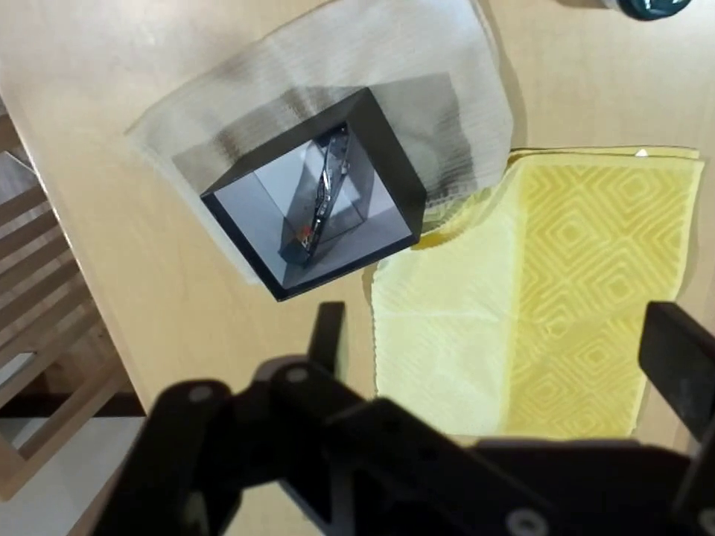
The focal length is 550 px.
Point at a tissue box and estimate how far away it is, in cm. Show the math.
Position in the image: (261, 198)
Endpoints: (280, 134), (355, 269)
Size in the image = sqrt((355 - 280)**2 + (269 - 134)**2) = 154 px
Actual size ~ 14.8 cm
Distance = focal length * actual size / size in the image = 550 * 14.8 / 154 = 52.9 cm
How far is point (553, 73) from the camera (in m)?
0.492
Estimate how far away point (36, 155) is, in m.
0.584
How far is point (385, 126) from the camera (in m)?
0.506
